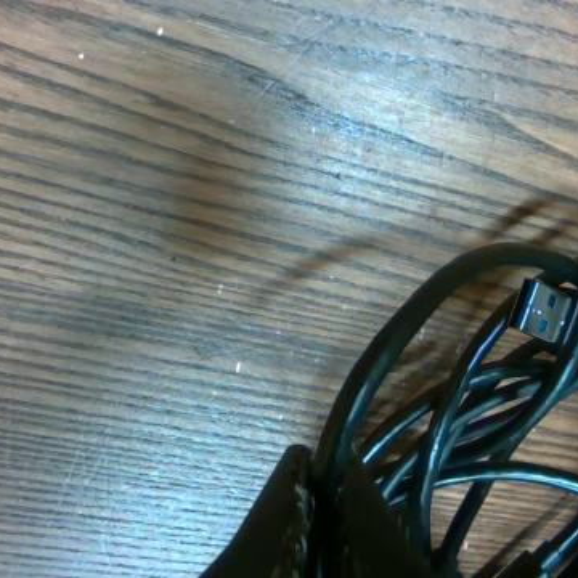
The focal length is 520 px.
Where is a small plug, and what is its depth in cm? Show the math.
Location: (543, 307)
Edge pixels: (530, 334), (553, 288)
Size in the image = √((553 − 530)² + (334 − 288)²) = 51 px
True size ≈ 1.2 cm
Depth = focal length × true size / size in the image = 520 × 1.2 / 51 = 12.2 cm
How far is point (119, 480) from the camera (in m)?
0.15
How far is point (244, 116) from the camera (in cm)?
13.2
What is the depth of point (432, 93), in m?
0.14
